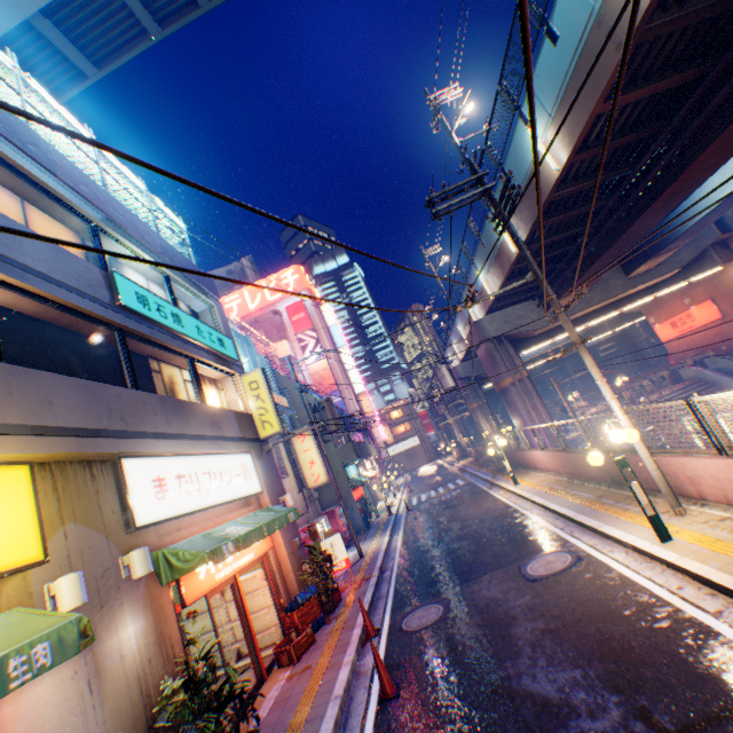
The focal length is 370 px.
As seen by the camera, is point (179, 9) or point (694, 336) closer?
point (179, 9)

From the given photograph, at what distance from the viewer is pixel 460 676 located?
6.03m

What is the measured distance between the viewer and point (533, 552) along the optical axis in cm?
959

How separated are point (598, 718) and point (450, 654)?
9.71 feet

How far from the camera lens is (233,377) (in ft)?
44.5

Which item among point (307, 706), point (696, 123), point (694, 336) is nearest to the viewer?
point (307, 706)

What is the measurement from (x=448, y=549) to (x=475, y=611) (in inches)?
202

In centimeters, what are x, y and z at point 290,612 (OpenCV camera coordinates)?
(-204, 658, 982)

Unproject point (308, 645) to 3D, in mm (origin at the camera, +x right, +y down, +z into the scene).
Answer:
(-1433, 6908, 9078)

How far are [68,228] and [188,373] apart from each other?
4652 millimetres

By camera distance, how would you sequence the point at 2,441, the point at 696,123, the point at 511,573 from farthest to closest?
the point at 696,123, the point at 511,573, the point at 2,441

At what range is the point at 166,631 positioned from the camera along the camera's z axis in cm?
627

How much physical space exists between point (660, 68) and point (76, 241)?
15.1m

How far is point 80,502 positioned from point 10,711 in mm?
2488

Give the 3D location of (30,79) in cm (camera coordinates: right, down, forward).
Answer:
(-807, -689, 880)

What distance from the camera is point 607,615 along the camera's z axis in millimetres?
5973

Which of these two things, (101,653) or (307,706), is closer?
(101,653)

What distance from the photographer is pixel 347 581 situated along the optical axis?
1342 cm

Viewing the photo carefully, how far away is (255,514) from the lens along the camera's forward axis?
33.4 ft

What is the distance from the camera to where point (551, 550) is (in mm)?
9266

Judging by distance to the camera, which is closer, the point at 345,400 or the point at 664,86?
the point at 664,86

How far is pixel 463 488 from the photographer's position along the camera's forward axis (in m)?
24.1

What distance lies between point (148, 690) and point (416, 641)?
4.92m
